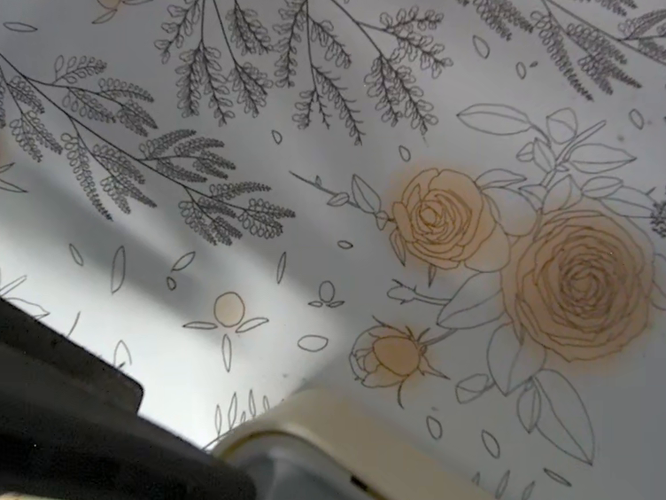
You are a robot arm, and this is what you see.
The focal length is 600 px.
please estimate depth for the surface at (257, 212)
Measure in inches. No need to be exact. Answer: ~7 in
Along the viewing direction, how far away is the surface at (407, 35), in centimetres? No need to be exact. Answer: ~18 cm
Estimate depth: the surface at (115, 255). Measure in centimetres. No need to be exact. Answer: ~18 cm
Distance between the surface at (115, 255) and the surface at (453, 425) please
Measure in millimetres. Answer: ~107 mm
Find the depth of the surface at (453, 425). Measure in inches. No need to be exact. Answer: ~6 in
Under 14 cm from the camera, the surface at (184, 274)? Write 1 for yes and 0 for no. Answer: 0
